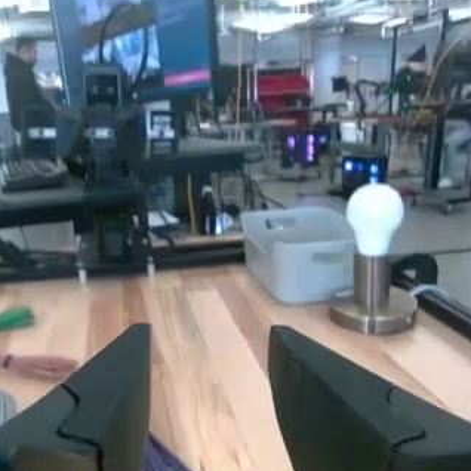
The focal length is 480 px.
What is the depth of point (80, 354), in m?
0.521
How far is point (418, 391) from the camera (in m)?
0.424
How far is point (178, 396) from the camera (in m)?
0.435
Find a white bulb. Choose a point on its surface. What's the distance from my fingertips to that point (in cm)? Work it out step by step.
Where the fingertips would meet: pixel (212, 344), depth ~ 10.9 cm
White bulb: pixel (376, 206), depth ~ 51.7 cm
Ahead = object depth - fingertip depth = 51.7 - 10.9 = 40.8 cm
Right of the fingertips ~ 21.7 cm
Down from the fingertips ~ -7.8 cm
Distance = sqrt(ahead**2 + right**2 + down**2) = sqrt(40.8**2 + 21.7**2 + (-7.8)**2) = 46.9 cm
